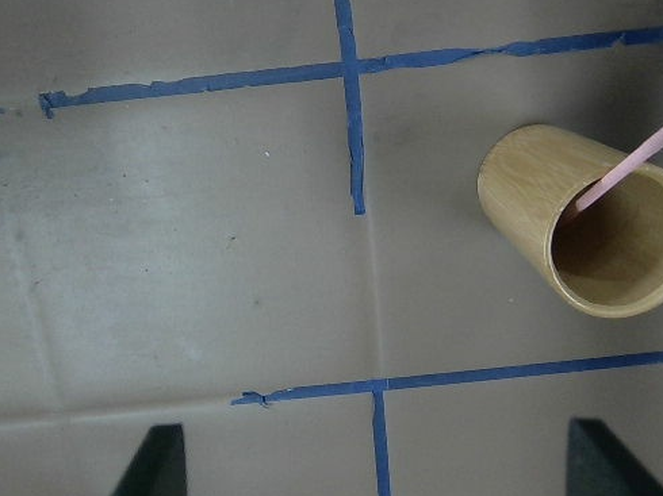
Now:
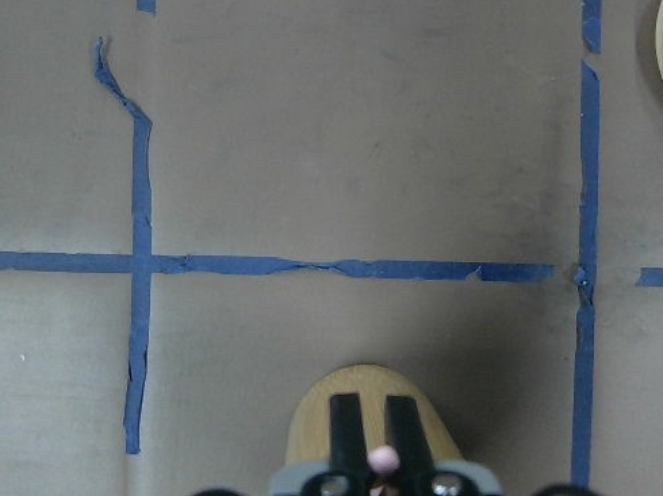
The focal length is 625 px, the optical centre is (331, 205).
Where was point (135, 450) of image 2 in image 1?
[362, 212]
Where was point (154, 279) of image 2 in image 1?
[361, 78]
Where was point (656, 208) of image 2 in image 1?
out of view
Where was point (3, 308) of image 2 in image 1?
[245, 118]
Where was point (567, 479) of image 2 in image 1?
out of view
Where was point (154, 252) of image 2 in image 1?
[359, 56]
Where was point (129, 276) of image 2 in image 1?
[341, 79]
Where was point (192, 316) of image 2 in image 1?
[395, 105]
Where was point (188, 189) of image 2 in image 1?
[381, 0]
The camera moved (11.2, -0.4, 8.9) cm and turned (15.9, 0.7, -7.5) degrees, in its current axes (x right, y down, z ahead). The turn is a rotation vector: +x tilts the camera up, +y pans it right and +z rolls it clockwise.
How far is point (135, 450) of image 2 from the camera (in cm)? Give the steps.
Match in image 1: (362, 212)
Lens distortion: small
With the camera's turn undone = (362, 212) rotated by (-15.9, -0.7, 7.5) degrees = (343, 394)
Shift in x = 343 − 135 = 208 px
Pixels from centre = 343 − 331 = 12 px
Depth = (focal length × move right − pixels from centre × move ahead) / shift = (625 × 11.2 − 12 × 8.9) / 208 = (7000 − 106.8) / 208 = 6893.2 / 208 = 33.1 cm
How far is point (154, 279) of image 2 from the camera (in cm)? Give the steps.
Match in image 1: (361, 78)
Lens distortion: small
With the camera's turn undone = (361, 78) rotated by (-15.9, -0.7, 7.5) degrees = (358, 257)
Shift in x = 358 − 154 = 204 px
Pixels from centre = 358 − 331 = 27 px
Depth = (focal length × move right − pixels from centre × move ahead) / shift = (625 × 11.2 − 27 × 8.9) / 204 = (7000 − 240.3) / 204 = 6759.7 / 204 = 33.1 cm
